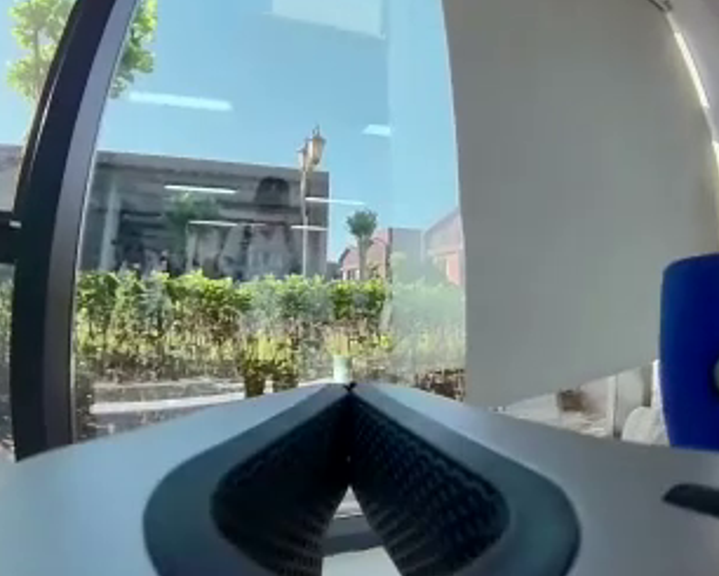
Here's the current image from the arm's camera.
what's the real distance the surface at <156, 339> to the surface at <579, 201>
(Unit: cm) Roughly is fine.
117
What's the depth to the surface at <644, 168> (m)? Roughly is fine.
1.06
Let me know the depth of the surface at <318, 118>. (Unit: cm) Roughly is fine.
83
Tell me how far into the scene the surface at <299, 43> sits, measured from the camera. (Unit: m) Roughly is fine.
0.81
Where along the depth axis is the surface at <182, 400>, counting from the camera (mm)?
745
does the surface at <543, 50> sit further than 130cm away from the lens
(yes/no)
no
